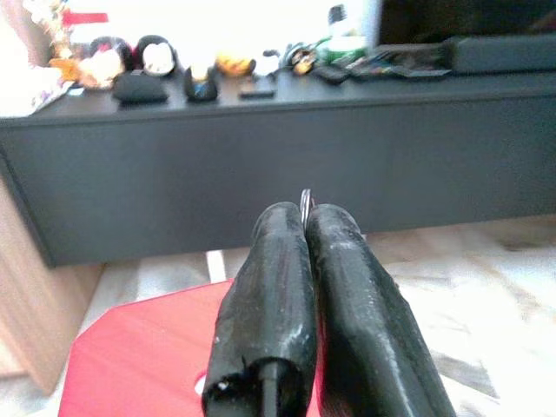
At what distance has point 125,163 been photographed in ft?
2.280

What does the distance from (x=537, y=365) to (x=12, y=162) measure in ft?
3.970

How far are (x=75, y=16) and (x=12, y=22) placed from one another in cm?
16.4

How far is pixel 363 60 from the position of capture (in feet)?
3.090

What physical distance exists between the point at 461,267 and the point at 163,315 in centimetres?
100.7

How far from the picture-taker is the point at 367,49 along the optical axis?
3.428ft

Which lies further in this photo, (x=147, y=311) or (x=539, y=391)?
(x=539, y=391)

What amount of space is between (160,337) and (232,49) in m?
0.765

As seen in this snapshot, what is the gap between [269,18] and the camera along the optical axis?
973 mm

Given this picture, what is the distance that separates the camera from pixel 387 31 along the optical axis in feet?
2.928

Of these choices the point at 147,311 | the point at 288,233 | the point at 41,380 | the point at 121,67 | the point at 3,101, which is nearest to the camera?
the point at 288,233

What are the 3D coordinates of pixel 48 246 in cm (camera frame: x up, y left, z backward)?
(-9.2, 50.3, -76.3)

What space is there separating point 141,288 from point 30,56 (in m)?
0.669

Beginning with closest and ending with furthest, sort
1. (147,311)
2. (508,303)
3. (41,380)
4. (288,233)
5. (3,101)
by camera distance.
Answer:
(288,233) < (147,311) < (3,101) < (41,380) < (508,303)

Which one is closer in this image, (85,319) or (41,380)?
(41,380)

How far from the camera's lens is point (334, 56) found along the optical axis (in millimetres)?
990

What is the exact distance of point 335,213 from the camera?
3.38 inches

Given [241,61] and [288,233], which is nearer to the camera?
[288,233]

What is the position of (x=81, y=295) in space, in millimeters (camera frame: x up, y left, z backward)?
(-245, 525, -930)

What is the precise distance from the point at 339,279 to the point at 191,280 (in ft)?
3.527

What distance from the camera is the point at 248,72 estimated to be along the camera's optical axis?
924 mm

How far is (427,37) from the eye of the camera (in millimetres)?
902

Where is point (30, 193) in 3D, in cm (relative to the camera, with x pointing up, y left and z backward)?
(2.2, 49.3, -69.4)
